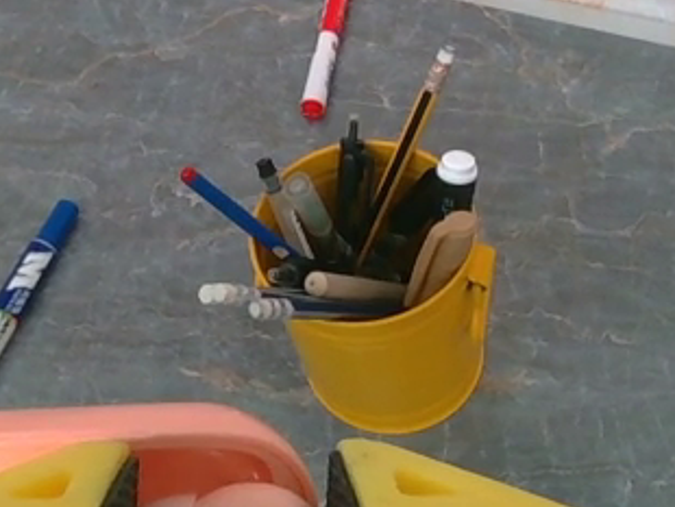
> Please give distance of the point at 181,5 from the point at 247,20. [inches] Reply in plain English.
The actual distance between the point at 181,5 and the point at 247,20 is close to 2.4 in.
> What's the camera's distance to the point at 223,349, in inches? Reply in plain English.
The z-distance from the camera to the point at 223,349 is 18.6 in.
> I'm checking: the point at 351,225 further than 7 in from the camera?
yep
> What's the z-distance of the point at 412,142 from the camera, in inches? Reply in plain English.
The distance between the lens and the point at 412,142 is 14.5 in.
